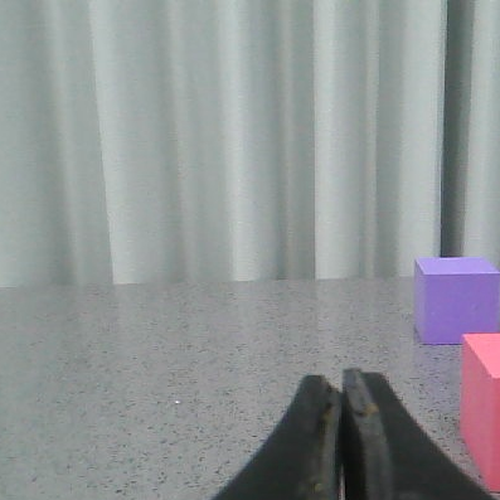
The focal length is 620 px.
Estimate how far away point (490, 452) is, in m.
0.30
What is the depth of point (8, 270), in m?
0.70
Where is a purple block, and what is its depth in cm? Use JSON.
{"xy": [455, 289], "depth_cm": 49.1}
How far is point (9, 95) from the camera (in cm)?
66.5
